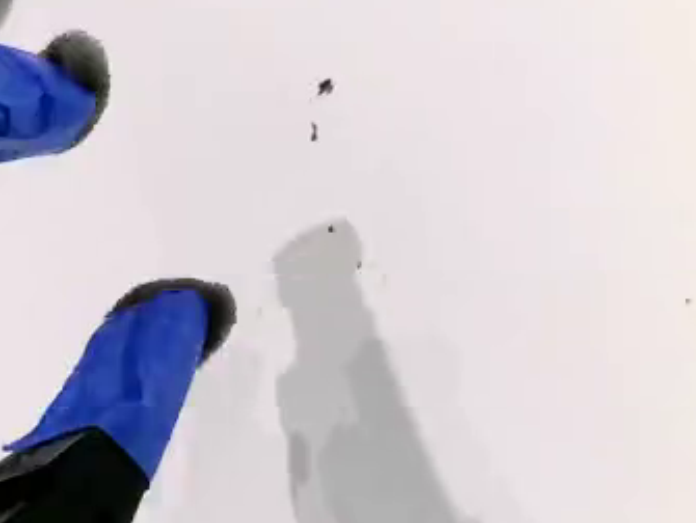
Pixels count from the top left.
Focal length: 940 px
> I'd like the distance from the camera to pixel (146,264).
0.19 metres.
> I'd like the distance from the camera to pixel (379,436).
0.14 metres.
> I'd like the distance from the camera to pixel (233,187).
0.18 metres.
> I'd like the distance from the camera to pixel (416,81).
0.16 metres.
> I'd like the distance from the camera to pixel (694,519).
0.11 metres.
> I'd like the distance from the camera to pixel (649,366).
0.12 metres.
